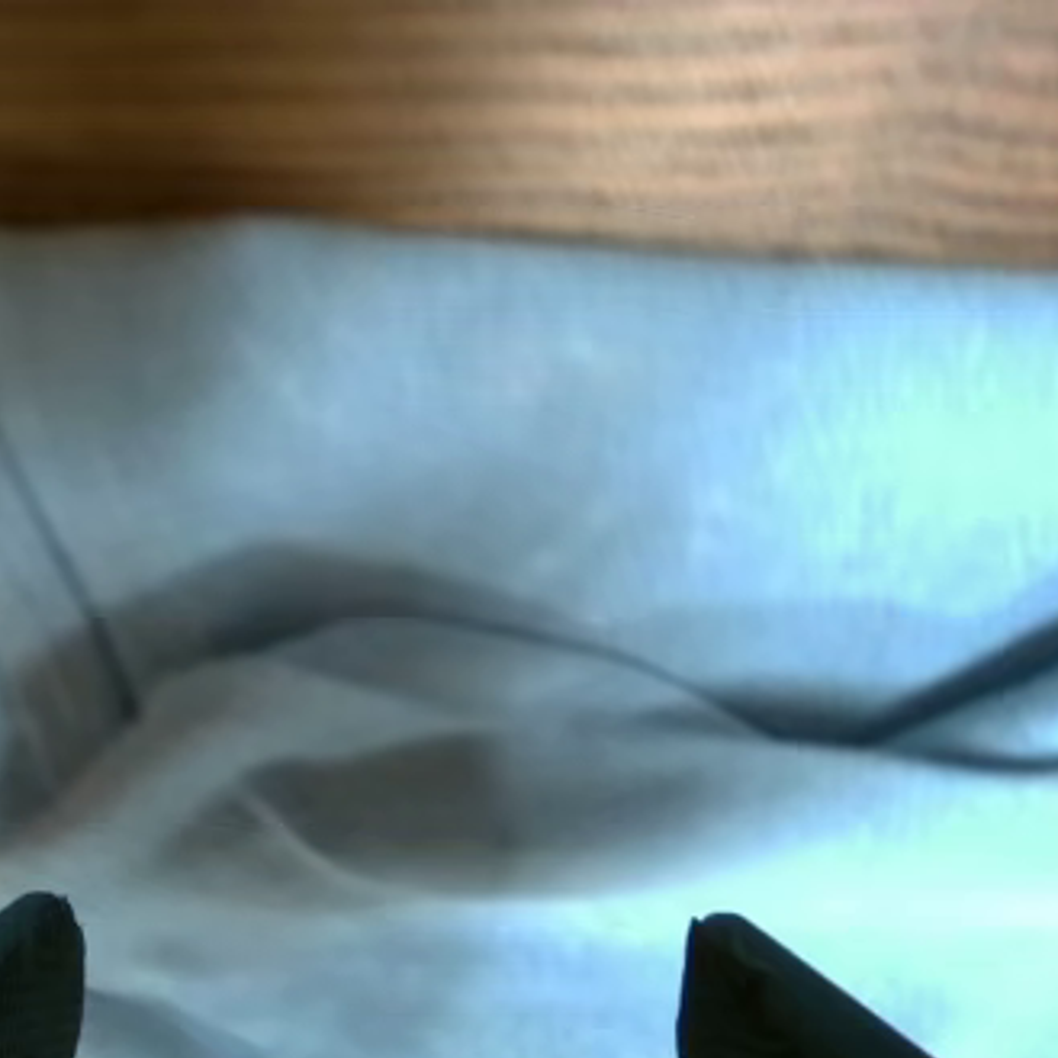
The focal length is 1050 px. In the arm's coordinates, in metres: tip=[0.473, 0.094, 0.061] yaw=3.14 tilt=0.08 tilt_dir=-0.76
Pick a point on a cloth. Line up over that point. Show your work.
Cloth: at (461, 606)
Where the gripper would land: (406, 656)
Error right in the picture ≈ 0.007 m
Error up in the picture ≈ 0.006 m
Picture right, in the arm's axes = (cos(yaw), sin(yaw)) = (cos(3.14), sin(3.14)) = (-1.000, 0.002)
Picture up, in the arm's axes = (-sin(yaw), cos(yaw)) = (-0.002, -1.000)
Move = error right · picture right + error up · picture up = 0.007 · (-1.000, 0.002) + 0.006 · (-0.002, -1.000) = (-0.007, -0.006) m
Target = tip + move = (0.473, 0.094) + (-0.007, -0.006) = (0.466, 0.088) m
Distance to move = √((-0.007)² + (-0.006)²) = 0.009 m
Lined up already (within 0.02 m)? 0.009 < 0.02, so yes
